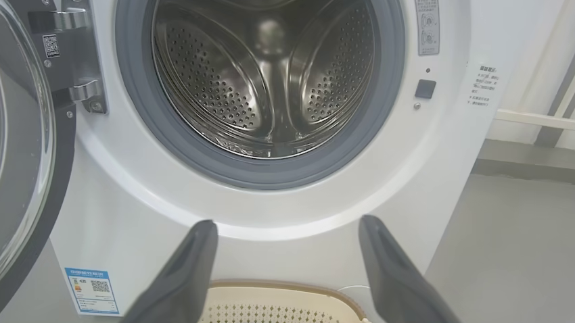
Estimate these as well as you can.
Q1. Find the distance between the spot at pixel 528,205 and the camera. Report lengths in cm.
A1. The spot at pixel 528,205 lies at roughly 104.1 centimeters from the camera.

Q2. The spot at pixel 55,299 is how far from the camera (cm)?
A2. The spot at pixel 55,299 lies at roughly 59.1 centimeters from the camera.

Q3. the depth at the spot at pixel 427,168 (cm)?
A3. The spot at pixel 427,168 sits 42.7 centimeters from the camera.

